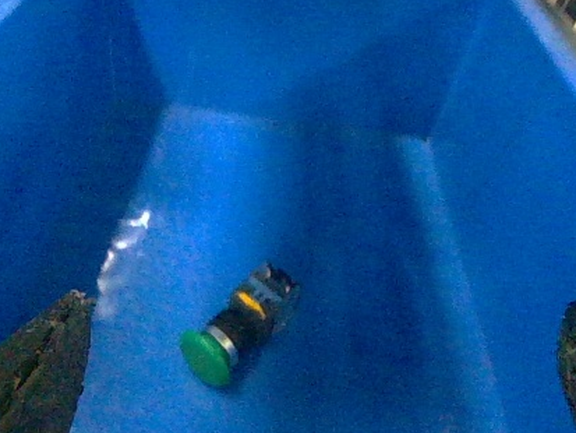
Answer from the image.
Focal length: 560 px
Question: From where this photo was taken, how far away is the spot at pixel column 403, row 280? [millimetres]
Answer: Around 416 mm.

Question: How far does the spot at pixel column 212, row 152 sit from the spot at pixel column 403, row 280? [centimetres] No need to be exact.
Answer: Just about 19 cm.

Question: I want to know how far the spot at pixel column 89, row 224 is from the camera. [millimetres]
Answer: Around 405 mm.

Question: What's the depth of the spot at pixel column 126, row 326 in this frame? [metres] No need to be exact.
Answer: Maybe 0.35 m.

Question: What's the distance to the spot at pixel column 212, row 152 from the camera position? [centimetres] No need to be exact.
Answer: Somewhere near 48 cm.

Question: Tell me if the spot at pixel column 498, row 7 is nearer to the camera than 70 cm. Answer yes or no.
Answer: yes

